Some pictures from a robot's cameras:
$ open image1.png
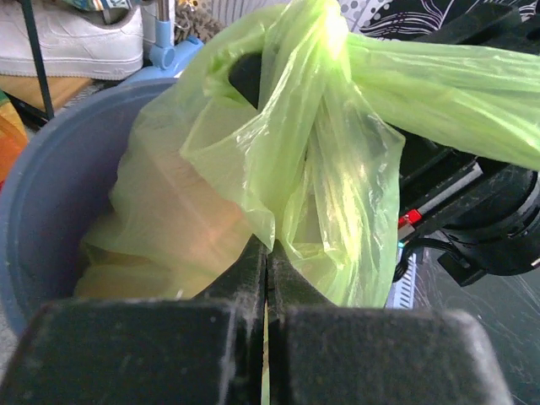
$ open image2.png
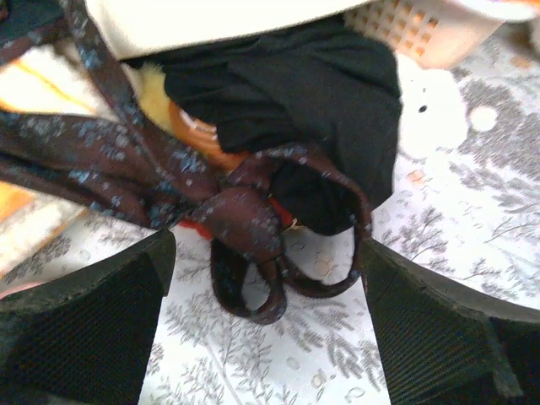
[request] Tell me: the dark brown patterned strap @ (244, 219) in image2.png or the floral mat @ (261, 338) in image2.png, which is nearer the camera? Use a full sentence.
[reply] Between the dark brown patterned strap @ (244, 219) in image2.png and the floral mat @ (261, 338) in image2.png, the one closer to the camera is the dark brown patterned strap.
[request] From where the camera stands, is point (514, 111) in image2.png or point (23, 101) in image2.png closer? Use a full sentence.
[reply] Out of point (514, 111) in image2.png and point (23, 101) in image2.png, closest to the camera is point (23, 101) in image2.png.
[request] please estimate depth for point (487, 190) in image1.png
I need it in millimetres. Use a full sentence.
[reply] The camera is separated from point (487, 190) in image1.png by 157 mm.
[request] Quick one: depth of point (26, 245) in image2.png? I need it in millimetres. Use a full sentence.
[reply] From where the picture was taken, point (26, 245) in image2.png is about 169 mm away.
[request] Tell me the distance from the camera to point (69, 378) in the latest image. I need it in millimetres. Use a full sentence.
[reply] Along the camera's viewing axis, point (69, 378) in the latest image is 75 mm out.
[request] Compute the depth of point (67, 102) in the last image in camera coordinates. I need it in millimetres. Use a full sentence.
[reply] The distance between the lens and point (67, 102) in the last image is 165 mm.
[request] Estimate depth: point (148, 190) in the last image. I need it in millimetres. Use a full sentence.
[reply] Measured from the camera, point (148, 190) in the last image is 172 mm away.
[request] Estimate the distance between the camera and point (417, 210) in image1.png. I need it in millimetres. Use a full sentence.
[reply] Along the camera's viewing axis, point (417, 210) in image1.png is 161 mm out.
